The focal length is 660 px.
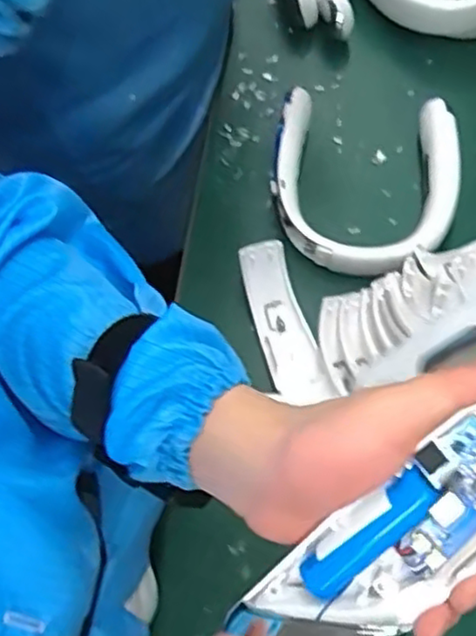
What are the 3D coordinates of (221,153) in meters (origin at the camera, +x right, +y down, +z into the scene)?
(-0.018, -0.185, 0.730)

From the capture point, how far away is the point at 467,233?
26.69 inches

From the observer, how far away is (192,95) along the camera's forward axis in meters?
0.720

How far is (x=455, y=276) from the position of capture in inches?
23.34

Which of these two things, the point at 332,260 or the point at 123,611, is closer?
the point at 123,611

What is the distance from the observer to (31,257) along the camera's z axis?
13.30 inches

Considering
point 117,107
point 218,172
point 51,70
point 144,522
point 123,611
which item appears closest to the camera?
point 123,611

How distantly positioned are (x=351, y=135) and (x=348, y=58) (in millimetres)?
118

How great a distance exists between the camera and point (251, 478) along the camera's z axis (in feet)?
0.884

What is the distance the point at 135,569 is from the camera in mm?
450

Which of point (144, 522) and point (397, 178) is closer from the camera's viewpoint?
point (144, 522)

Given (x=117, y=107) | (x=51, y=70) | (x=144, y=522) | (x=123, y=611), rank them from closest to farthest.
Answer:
(x=123, y=611), (x=144, y=522), (x=51, y=70), (x=117, y=107)

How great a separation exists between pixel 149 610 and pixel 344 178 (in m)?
0.473

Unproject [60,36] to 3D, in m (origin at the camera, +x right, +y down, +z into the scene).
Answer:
(-0.146, -0.231, 0.533)

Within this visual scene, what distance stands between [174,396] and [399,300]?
14.19 inches

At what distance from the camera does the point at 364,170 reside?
0.718 m

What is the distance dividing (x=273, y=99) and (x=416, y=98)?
0.547ft

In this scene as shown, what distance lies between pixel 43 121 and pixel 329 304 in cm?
30.8

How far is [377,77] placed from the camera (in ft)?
2.531

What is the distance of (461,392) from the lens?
0.249 metres

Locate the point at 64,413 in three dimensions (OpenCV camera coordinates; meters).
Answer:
(-0.087, 0.048, 0.340)

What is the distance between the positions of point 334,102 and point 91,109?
0.968ft

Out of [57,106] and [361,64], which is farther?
[361,64]
